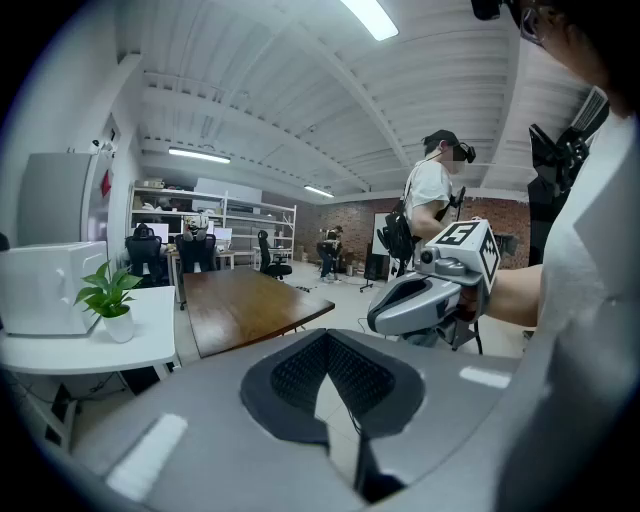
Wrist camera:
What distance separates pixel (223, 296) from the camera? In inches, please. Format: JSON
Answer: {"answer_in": 27.3}
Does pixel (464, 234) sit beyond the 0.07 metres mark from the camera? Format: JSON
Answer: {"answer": true}
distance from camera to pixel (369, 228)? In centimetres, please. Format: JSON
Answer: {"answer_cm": 460.8}
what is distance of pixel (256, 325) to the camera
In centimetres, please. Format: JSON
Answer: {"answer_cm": 50.2}
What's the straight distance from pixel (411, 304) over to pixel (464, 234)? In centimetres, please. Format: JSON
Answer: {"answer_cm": 12.1}
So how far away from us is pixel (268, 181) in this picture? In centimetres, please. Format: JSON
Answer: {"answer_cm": 416.2}
